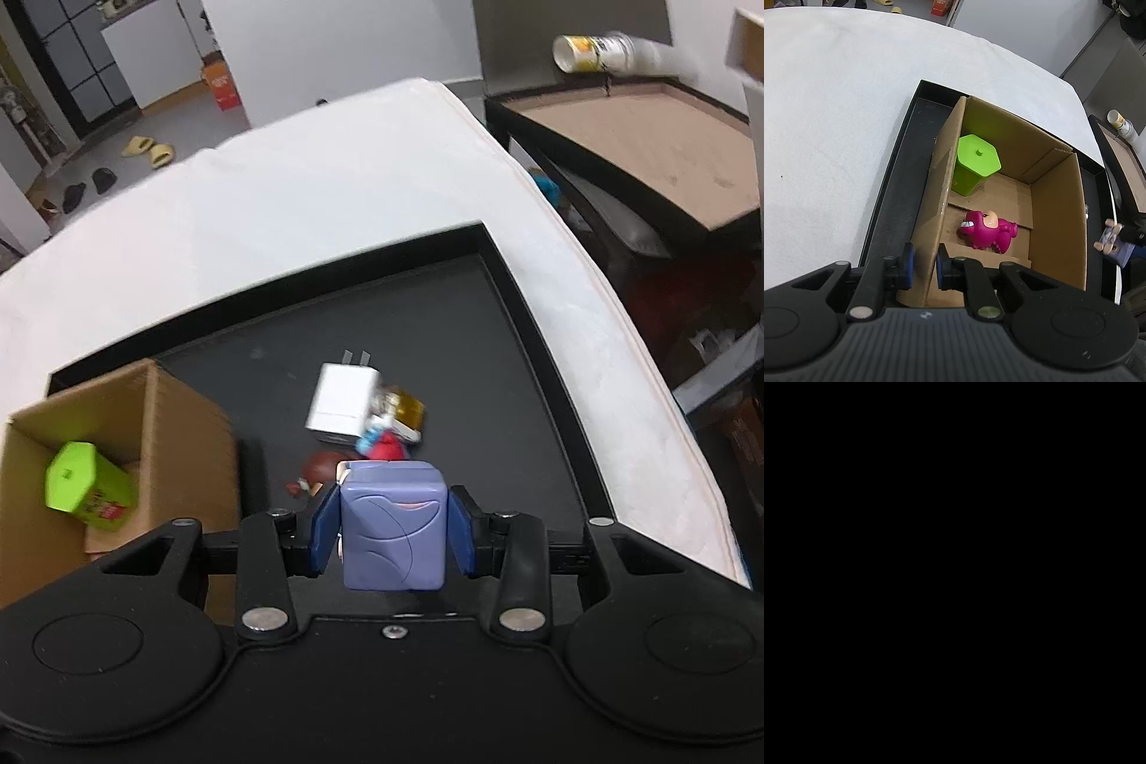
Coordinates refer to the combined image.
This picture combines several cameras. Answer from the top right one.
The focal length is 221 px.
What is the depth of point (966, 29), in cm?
109.3
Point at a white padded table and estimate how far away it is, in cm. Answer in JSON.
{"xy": [795, 132], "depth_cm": 22.7}
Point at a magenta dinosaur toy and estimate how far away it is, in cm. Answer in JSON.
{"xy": [986, 232], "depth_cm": 20.2}
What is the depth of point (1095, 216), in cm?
30.6
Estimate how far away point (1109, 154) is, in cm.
42.4
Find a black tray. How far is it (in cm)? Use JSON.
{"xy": [895, 182], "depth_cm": 23.3}
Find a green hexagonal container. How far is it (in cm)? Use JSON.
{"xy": [974, 164], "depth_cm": 20.1}
